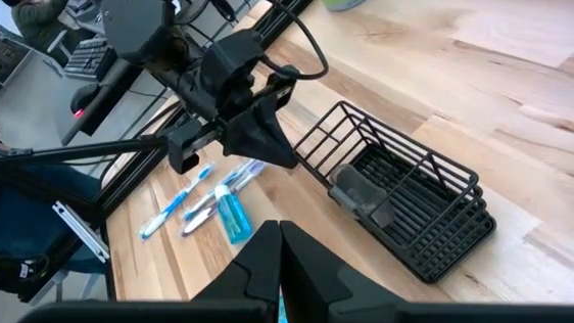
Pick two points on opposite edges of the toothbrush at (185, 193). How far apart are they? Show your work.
Actual span ≈ 18.6 cm
Edge pixels: (140, 236), (213, 167)
Apparent span = √((213 − 140)² + (236 − 167)²) = 100 px
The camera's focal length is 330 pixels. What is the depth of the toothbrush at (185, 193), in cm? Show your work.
Depth = focal length × actual span ÷ apparent span = 330 × 18.6 ÷ 100 = 61.4 cm
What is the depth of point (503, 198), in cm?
29.5
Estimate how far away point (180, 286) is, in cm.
48.8
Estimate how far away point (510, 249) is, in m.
0.275
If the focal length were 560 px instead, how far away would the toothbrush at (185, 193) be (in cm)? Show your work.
Depth = focal length × actual span ÷ apparent span = 560 × 18.6 ÷ 100 = 104.2 cm
